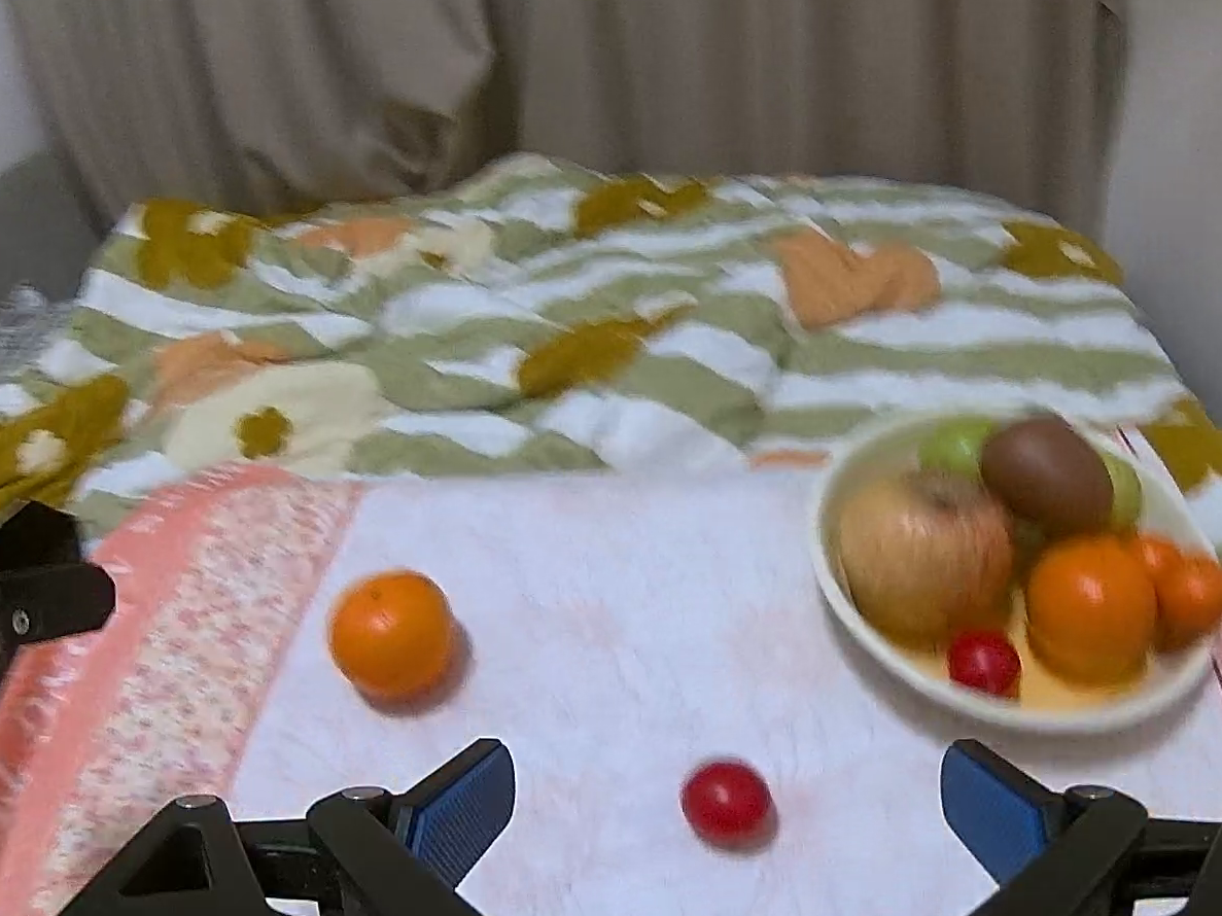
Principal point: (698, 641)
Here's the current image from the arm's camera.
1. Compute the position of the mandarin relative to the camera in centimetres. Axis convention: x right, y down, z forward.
[-13.4, 2.7, 29.3]
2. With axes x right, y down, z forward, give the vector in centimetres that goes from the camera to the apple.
[7.6, -0.4, 28.3]
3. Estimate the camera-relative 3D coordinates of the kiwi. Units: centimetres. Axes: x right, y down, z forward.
[13.2, -3.8, 29.2]
